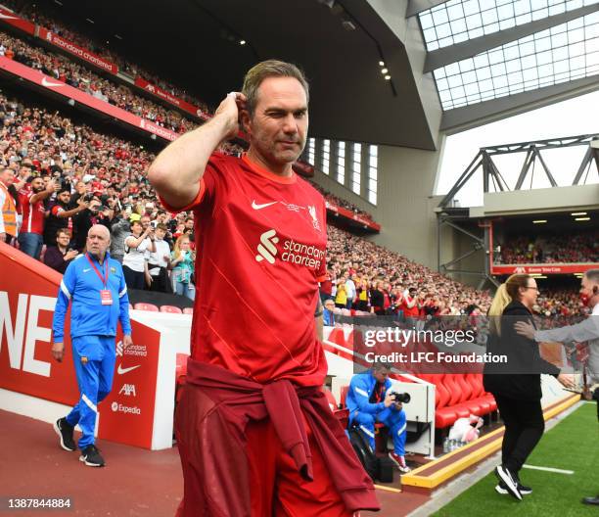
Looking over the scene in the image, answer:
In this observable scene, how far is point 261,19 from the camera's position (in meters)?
26.2

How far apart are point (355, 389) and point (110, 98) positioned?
21416 mm

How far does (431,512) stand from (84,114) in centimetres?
2359

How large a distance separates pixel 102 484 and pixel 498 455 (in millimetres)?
4867

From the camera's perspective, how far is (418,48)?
1182 inches

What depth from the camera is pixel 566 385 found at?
468 centimetres

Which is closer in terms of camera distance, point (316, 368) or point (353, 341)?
point (316, 368)

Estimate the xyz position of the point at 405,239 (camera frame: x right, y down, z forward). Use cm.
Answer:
(734, -132, 3672)

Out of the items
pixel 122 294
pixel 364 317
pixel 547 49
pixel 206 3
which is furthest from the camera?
pixel 547 49

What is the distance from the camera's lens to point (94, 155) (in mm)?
17453

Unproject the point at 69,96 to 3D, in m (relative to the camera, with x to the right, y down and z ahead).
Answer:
(-8.94, -6.31, 20.70)

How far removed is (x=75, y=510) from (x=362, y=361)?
5.10m

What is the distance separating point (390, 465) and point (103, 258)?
3.38 metres

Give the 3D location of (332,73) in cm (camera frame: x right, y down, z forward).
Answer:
(189, -1061, 3058)

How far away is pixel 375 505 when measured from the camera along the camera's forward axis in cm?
151

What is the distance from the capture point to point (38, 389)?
5.17 metres

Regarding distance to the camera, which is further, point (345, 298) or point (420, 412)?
point (345, 298)

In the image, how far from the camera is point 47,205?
23.4 ft

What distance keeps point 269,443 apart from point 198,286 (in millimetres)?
499

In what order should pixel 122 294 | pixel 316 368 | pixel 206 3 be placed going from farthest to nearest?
1. pixel 206 3
2. pixel 122 294
3. pixel 316 368

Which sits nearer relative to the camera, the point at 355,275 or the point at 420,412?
the point at 420,412

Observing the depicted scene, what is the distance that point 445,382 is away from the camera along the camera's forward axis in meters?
9.01

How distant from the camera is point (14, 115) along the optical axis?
52.8 ft
